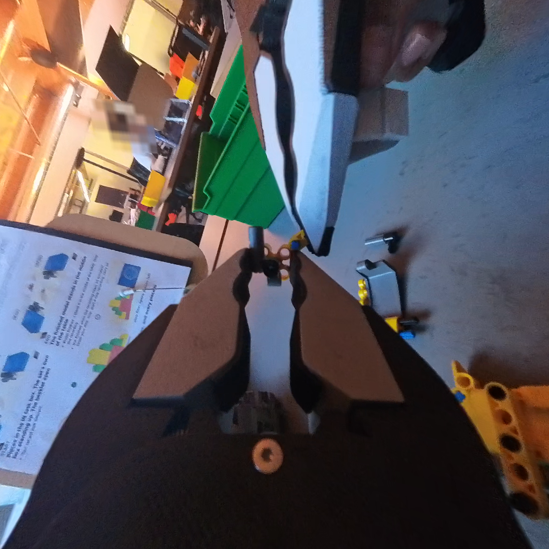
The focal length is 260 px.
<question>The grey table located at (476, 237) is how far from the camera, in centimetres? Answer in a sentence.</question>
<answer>I'd estimate 14.4 centimeters.</answer>
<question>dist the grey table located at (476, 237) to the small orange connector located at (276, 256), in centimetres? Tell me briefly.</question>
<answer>About 11.2 centimeters.</answer>
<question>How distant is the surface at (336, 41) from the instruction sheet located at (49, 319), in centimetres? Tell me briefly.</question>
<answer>Somewhere around 41.9 centimeters.</answer>
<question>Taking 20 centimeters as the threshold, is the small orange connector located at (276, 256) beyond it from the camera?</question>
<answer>no</answer>
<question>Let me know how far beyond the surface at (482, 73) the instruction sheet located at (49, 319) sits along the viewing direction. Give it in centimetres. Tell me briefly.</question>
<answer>15.9 centimeters more distance.</answer>
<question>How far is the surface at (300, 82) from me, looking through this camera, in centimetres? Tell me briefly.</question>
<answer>Somewhere near 10.1 centimeters.</answer>
